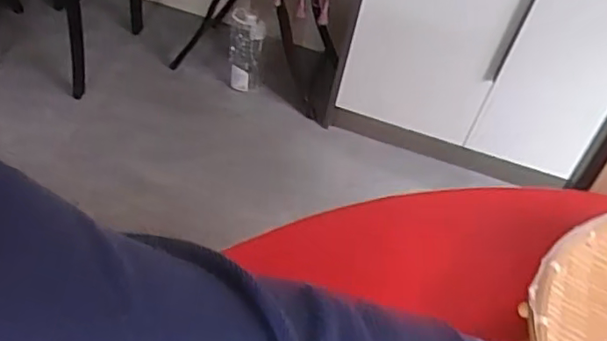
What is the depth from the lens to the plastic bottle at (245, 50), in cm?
184.9
